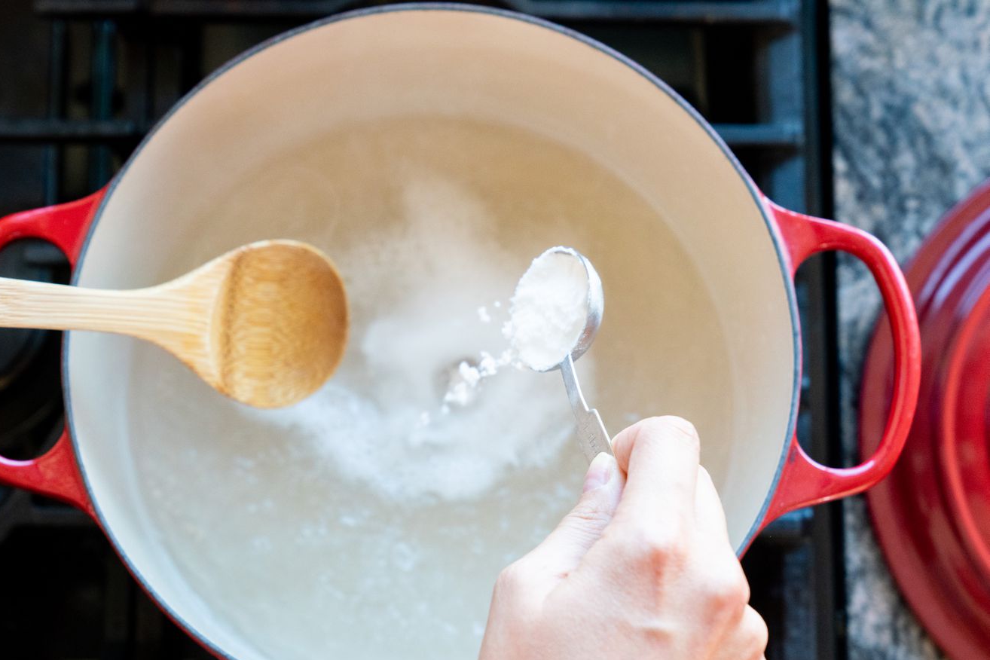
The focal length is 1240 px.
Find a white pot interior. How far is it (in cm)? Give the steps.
Position in the image: (417, 258)
Opposite edges: (157, 591), (666, 94)
Apparent size = sqrt((666 - 157)^2 + (591 - 94)^2) = 711 px
Real size ≈ 27.6 cm
Distance = focal length * real size / apparent size = 1240 * 27.6 / 711 = 48.1 cm
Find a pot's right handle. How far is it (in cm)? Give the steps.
Position in the image: (906, 364)
Opposite edges: (847, 495), (857, 228)
Apparent size = sqrt((857 - 847)^2 + (495 - 228)^2) = 267 px
Real size ≈ 8.8 cm
Distance = focal length * real size / apparent size = 1240 * 8.8 / 267 = 40.9 cm
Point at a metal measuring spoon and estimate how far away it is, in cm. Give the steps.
Position in the image: (581, 346)
Opposite edges: (579, 253), (588, 461)
Apparent size = sqrt((588 - 579)^2 + (461 - 253)^2) = 208 px
Real size ≈ 6.7 cm
Distance = focal length * real size / apparent size = 1240 * 6.7 / 208 = 39.9 cm
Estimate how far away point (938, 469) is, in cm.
45.0
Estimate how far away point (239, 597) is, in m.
0.473
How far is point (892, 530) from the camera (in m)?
0.469
